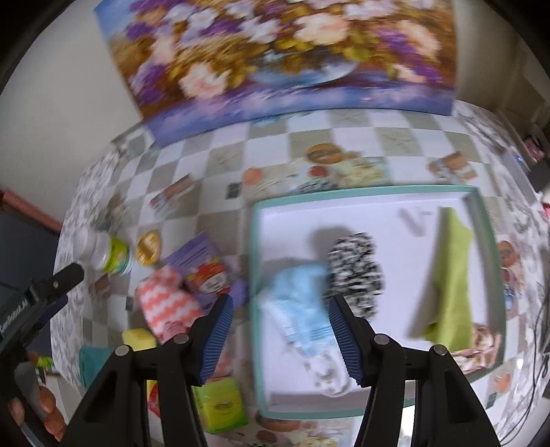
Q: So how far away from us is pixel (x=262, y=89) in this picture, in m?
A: 0.271 m.
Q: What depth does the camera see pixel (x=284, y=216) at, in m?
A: 0.246 m.
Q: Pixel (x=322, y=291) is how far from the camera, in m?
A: 0.192 m.
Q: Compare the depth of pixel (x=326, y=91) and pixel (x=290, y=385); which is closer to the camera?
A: Pixel (x=290, y=385).
